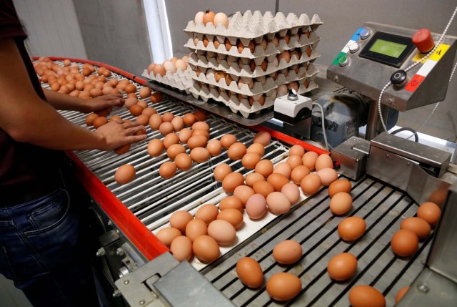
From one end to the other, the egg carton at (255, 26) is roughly 339 mm.
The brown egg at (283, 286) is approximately 45 mm in width.
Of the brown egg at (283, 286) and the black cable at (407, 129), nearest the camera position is the brown egg.
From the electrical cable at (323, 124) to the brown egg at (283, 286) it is 443 mm.
